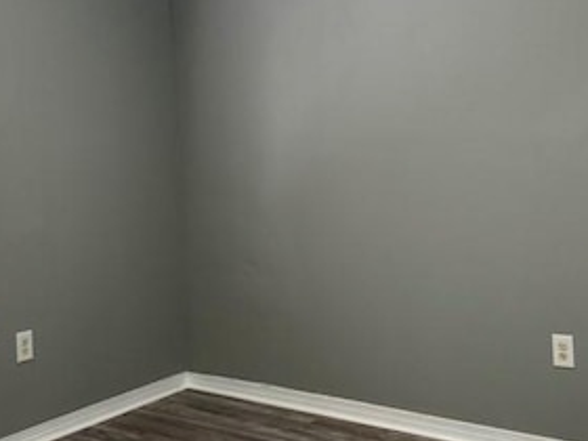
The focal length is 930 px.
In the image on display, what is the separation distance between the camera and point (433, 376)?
3.76 metres

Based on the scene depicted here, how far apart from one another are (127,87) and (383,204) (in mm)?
1301

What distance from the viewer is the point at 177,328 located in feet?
14.7

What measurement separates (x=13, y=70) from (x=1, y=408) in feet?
4.44

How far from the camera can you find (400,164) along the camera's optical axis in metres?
3.75

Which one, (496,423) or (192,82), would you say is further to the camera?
(192,82)

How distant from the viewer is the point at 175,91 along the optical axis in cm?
442

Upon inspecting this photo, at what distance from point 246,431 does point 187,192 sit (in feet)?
3.91

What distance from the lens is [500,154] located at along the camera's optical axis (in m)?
3.49

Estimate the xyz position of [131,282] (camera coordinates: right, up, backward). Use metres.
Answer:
(-0.75, -0.28, -4.24)

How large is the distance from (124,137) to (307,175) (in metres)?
0.86

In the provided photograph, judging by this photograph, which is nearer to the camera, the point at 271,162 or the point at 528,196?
the point at 528,196

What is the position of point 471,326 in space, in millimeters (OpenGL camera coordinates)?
(692, -413, -3641)

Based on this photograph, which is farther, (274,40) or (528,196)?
(274,40)

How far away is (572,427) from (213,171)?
76.4 inches

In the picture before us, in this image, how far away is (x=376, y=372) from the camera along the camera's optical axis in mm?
3919

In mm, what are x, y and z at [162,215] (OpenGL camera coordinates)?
(-624, 26, -4389)

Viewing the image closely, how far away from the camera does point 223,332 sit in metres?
4.40

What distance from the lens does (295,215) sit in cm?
409

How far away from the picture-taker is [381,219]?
3833mm

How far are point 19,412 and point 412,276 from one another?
1.69m
